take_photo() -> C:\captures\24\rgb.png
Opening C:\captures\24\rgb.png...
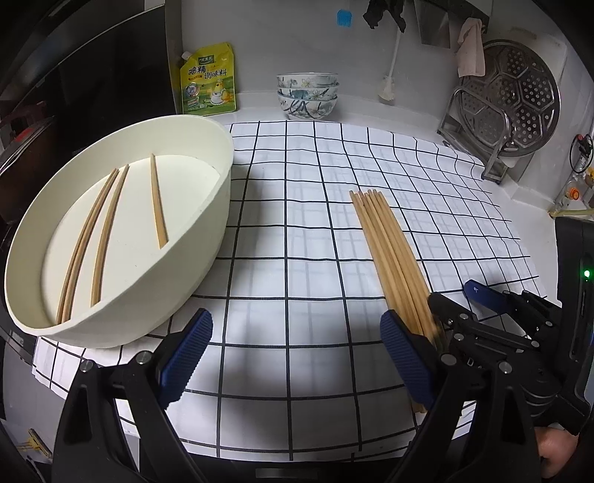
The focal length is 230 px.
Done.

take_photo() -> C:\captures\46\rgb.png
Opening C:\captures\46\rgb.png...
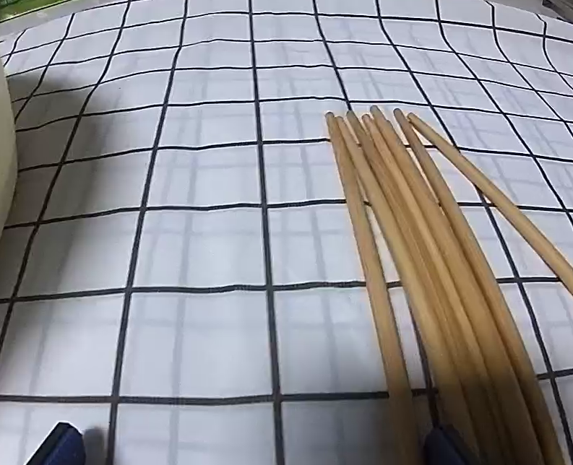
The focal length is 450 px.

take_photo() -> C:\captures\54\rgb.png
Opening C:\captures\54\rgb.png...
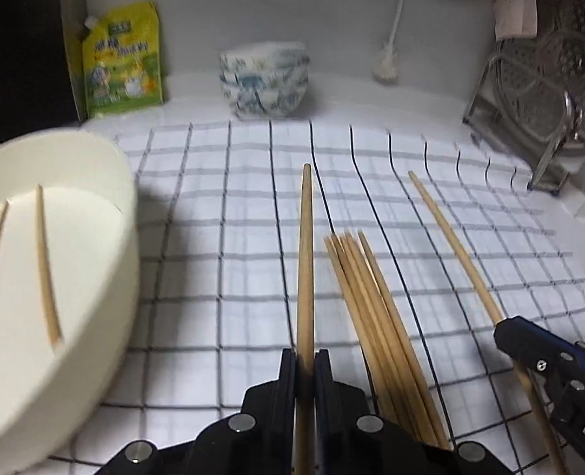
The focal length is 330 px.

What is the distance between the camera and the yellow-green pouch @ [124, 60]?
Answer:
Approximately 15.9 inches
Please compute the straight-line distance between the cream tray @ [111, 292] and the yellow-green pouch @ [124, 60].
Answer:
Approximately 17.1 inches
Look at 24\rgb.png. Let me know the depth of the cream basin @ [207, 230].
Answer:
Approximately 5.5 inches
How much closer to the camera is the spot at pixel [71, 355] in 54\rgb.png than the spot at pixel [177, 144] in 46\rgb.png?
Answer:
3.5 inches
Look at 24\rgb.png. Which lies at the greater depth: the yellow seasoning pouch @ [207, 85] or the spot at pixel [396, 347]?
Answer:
The yellow seasoning pouch @ [207, 85]
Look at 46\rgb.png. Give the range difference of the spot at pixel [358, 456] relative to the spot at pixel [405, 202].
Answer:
Approximately -2.4 inches
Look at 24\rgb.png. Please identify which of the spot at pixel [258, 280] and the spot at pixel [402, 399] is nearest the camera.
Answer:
The spot at pixel [402, 399]
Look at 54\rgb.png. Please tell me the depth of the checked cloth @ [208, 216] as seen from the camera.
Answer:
Approximately 11.1 inches
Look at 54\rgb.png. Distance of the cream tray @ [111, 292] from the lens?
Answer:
Approximately 5.4 inches
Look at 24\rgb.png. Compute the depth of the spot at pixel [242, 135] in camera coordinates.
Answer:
Approximately 13.1 inches
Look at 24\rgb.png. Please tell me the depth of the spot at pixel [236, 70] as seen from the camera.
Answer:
Approximately 15.0 inches
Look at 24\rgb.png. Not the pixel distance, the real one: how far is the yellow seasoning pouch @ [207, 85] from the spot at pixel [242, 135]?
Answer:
Approximately 8.3 inches
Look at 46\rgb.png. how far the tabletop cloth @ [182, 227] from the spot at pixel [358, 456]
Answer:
Approximately 4.0 inches
